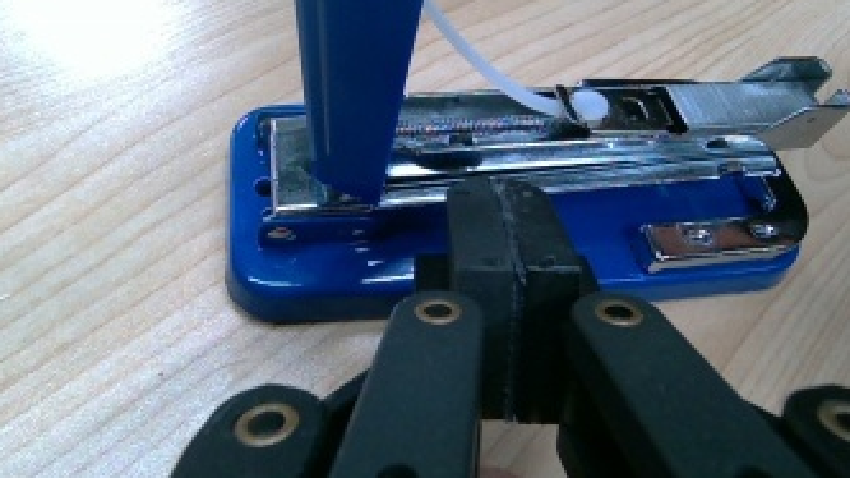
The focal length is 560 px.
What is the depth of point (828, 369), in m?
0.127
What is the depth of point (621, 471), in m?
0.051
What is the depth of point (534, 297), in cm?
6.2
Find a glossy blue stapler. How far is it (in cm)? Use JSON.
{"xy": [659, 172], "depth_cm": 11.8}
